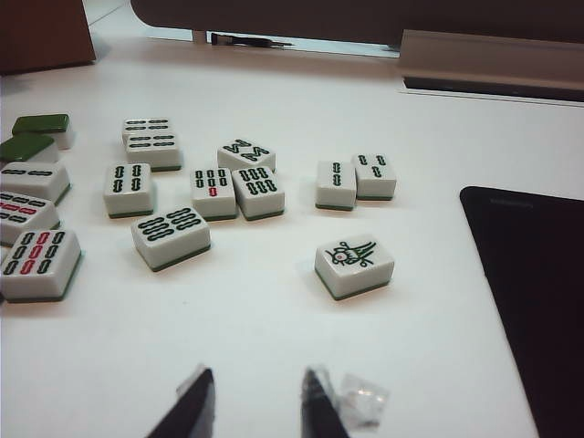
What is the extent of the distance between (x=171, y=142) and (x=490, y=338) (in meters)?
0.30

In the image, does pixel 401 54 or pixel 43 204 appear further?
pixel 401 54

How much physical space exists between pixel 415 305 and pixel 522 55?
1.785 feet

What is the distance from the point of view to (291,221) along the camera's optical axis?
1.080 feet

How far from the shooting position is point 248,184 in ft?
1.07

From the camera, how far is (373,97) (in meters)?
0.55

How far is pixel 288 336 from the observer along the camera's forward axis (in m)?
0.24

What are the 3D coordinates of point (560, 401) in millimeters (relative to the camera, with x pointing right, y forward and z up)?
(138, 219, -96)

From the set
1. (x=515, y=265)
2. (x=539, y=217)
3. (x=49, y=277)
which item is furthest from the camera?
(x=539, y=217)

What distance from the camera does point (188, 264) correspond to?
284 mm

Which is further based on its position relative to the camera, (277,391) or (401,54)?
(401,54)

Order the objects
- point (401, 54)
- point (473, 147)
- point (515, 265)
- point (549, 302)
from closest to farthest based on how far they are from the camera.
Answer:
point (549, 302) < point (515, 265) < point (473, 147) < point (401, 54)

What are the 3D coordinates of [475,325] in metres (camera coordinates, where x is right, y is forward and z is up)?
(0.109, 0.259, -0.065)

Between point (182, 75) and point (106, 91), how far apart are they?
0.348 feet

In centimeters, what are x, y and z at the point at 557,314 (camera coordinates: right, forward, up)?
(16.5, 26.7, -6.0)

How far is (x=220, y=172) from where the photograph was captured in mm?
339

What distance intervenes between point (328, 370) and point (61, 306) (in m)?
0.16

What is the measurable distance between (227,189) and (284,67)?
36.7cm

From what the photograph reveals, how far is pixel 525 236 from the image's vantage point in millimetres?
329

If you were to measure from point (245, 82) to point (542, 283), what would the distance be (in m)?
0.43

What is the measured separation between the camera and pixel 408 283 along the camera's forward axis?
28.3 centimetres

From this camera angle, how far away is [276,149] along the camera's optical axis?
1.383 feet

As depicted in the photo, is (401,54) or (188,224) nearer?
(188,224)
